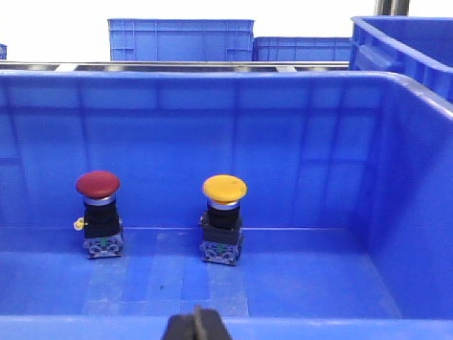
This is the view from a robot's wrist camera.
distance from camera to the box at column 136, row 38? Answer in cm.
Its depth is about 117cm.

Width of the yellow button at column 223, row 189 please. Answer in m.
0.04m

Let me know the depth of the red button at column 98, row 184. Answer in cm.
Close to 40cm.

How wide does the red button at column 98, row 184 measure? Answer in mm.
The red button at column 98, row 184: about 37mm.

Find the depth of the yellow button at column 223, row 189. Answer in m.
Somewhere near 0.39m.

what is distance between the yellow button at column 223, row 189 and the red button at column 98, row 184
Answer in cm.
Straight line: 11cm.

